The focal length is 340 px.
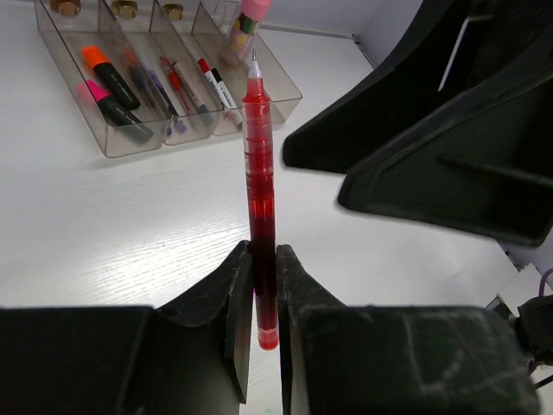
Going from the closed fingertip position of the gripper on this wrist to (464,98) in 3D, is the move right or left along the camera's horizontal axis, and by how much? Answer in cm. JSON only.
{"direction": "right", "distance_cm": 6.3}

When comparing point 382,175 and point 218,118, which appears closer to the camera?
point 382,175

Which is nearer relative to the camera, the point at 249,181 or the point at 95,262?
the point at 249,181

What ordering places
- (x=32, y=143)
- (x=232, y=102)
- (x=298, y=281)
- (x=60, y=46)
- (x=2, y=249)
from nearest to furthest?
(x=298, y=281), (x=2, y=249), (x=32, y=143), (x=60, y=46), (x=232, y=102)

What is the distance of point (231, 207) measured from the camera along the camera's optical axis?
459 mm

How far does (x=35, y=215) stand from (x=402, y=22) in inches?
35.46

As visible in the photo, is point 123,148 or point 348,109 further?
point 123,148

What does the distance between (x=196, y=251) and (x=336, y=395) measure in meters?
0.392

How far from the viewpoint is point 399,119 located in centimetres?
15.3

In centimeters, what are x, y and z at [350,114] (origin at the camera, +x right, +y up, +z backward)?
(3.0, 4.2, -14.3)

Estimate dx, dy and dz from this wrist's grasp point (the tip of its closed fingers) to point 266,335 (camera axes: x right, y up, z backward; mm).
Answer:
(0, -37, 3)

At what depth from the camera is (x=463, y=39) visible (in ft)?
0.494

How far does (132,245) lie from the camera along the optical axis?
37.3cm

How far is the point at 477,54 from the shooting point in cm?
14.3

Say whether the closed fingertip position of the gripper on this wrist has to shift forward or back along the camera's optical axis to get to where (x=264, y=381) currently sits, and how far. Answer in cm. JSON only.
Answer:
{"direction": "forward", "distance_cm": 21.8}

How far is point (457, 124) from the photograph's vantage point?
9.9 cm

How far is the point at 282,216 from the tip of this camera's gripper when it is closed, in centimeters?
34.2

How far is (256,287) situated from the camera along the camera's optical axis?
0.442 ft

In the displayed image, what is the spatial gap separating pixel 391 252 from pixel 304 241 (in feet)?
0.553

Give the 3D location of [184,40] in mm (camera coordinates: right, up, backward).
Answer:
(-165, 301, -586)

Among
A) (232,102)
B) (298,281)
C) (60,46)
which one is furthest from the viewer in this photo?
(232,102)

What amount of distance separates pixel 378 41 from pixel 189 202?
763mm

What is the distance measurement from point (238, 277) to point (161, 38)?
0.566m

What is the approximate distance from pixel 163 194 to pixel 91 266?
120 mm

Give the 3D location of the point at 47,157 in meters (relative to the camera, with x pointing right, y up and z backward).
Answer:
(-0.261, 0.061, -0.377)

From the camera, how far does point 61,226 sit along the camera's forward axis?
350 mm

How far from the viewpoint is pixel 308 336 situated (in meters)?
0.034
